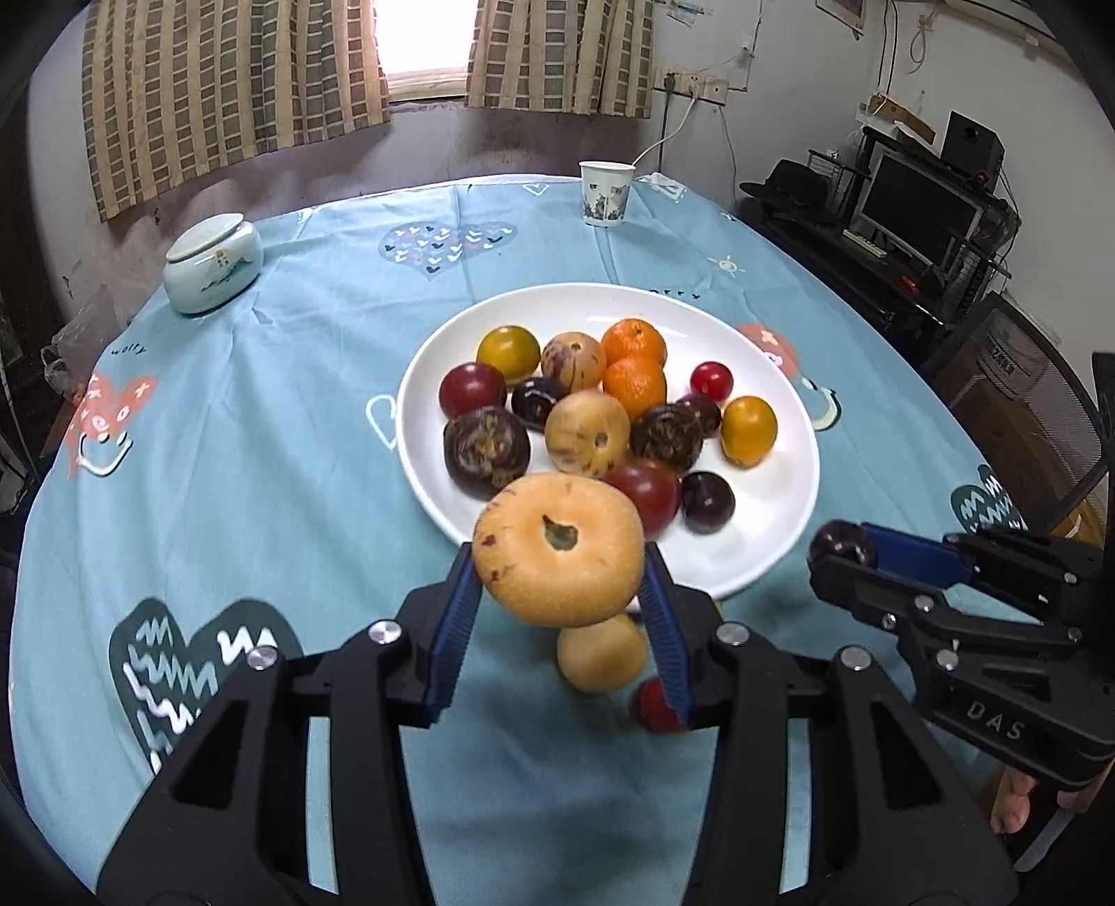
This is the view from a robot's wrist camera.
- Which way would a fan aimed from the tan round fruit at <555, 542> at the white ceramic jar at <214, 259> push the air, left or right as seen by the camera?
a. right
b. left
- b.
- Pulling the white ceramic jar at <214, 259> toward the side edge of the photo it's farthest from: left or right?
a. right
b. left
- a.
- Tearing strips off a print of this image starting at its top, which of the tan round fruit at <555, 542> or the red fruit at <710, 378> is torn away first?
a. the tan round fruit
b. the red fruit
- b.
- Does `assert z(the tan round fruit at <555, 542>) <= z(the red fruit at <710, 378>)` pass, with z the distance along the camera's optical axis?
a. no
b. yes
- b.
